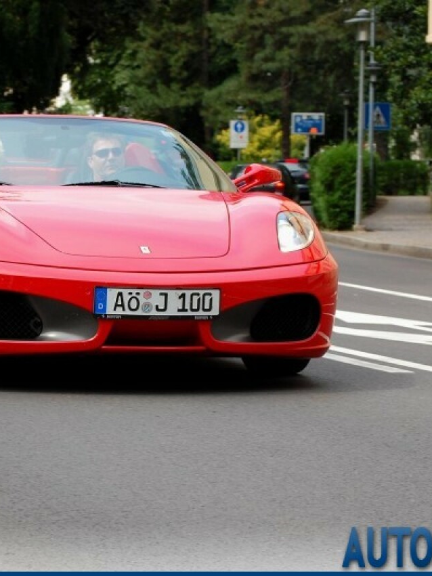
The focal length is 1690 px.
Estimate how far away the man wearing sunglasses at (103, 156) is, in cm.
874.2
